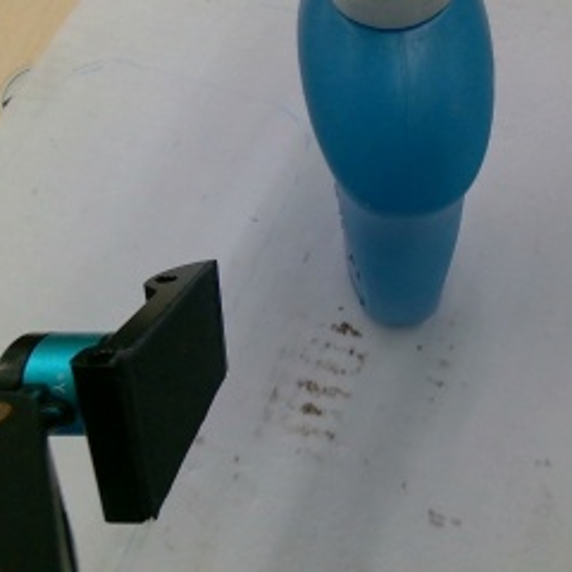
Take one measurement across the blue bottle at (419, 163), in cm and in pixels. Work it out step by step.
Physical span ≈ 4.2 cm
Edges: (327, 163), (480, 163)
Span in pixels = 480 - 327 = 153 px
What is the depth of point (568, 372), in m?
0.264
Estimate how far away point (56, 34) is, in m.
0.351
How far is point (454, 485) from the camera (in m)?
0.251
